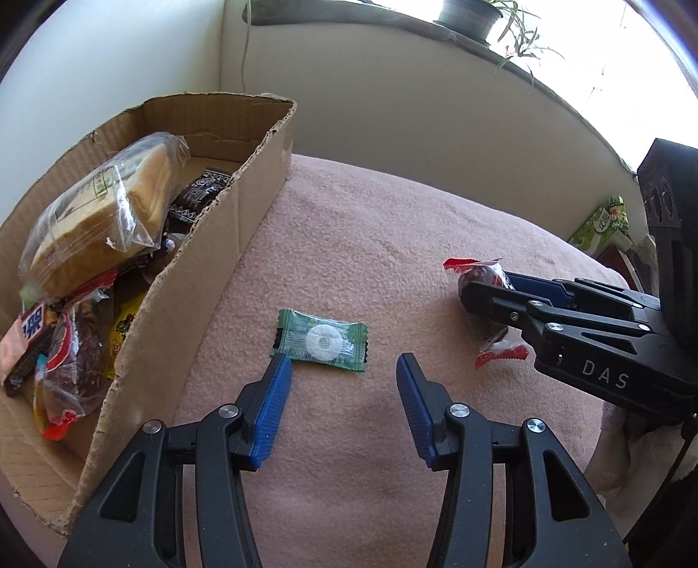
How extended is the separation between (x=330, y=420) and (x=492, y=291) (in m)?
0.103

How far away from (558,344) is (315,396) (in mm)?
102

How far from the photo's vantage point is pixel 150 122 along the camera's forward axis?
0.522ft

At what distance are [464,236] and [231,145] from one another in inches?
8.08

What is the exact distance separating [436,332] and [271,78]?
0.578m

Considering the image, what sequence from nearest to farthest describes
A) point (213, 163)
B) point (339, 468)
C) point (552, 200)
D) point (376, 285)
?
point (339, 468) → point (376, 285) → point (213, 163) → point (552, 200)

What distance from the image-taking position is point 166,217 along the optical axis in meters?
0.120

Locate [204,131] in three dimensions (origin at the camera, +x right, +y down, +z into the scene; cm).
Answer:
(-11.6, -13.3, 17.4)

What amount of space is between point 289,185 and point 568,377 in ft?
0.669

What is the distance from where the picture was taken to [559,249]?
9.27 inches

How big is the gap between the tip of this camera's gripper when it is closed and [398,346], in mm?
31

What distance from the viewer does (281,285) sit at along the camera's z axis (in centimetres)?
14.4

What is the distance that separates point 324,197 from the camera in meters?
0.188

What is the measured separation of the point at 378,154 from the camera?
0.570m

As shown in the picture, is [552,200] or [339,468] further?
[552,200]

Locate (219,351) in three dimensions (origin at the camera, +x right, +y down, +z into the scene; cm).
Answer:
(-6.0, 2.9, 11.7)

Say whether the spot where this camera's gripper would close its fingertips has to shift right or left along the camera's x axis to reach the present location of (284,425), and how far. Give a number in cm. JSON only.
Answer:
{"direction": "left", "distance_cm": 2.6}

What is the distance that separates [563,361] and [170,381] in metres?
0.139

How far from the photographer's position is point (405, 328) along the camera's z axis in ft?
0.478

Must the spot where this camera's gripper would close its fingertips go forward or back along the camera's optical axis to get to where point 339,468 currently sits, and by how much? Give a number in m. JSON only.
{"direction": "back", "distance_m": 0.030}

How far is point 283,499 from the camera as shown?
8.6 cm

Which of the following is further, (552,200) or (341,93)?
(552,200)

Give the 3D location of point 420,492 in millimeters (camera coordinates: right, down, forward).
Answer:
(36, 96, 98)

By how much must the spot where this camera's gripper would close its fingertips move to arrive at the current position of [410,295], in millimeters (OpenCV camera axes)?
(40, -32, 28)

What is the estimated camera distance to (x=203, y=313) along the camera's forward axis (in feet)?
0.343

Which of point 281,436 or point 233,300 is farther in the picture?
point 233,300

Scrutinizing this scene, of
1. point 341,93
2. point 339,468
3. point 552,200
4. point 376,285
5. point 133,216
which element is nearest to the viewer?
point 133,216
